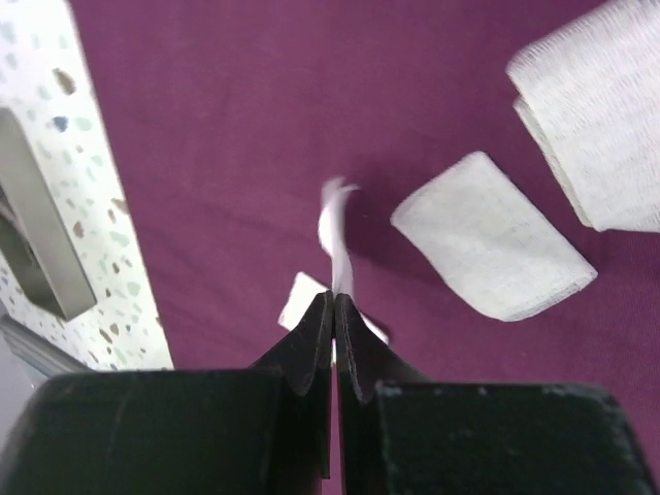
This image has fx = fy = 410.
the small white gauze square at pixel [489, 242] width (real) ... 7.1 centimetres
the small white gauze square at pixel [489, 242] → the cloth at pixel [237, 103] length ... 13.6 centimetres
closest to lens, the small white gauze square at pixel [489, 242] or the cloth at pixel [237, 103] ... The small white gauze square
